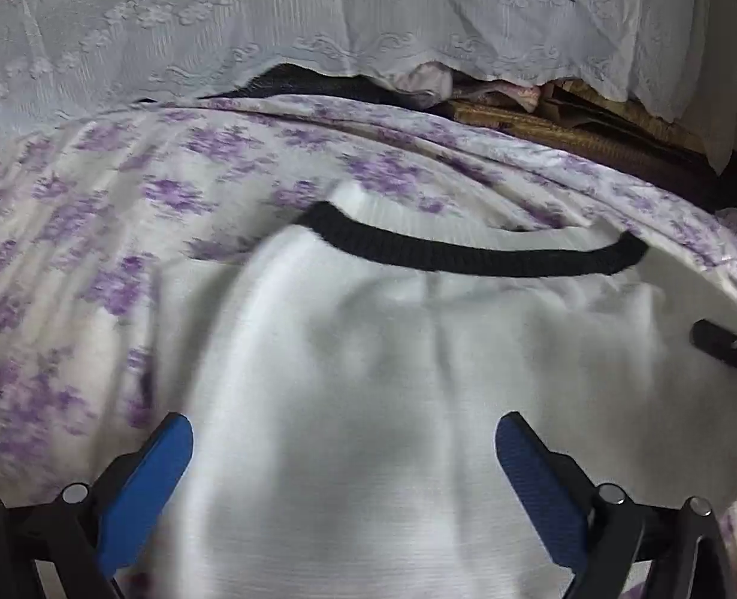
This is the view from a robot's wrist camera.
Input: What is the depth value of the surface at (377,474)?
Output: ~12.5 cm
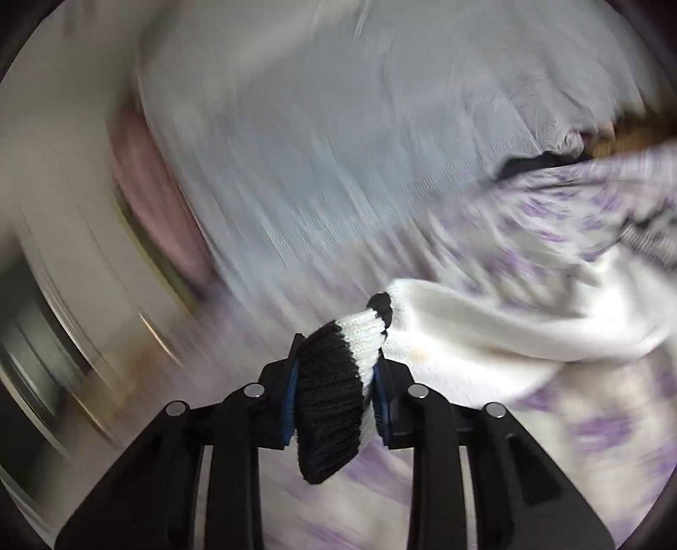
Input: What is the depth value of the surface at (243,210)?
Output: ~74.1 cm
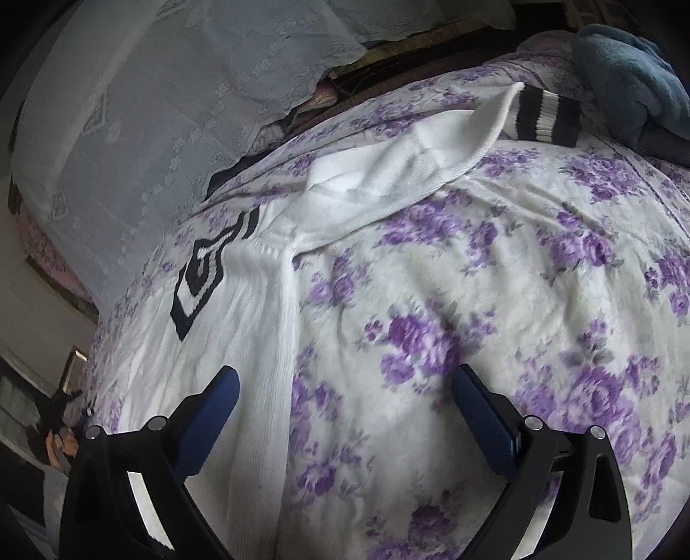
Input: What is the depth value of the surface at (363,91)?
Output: ~48.3 cm
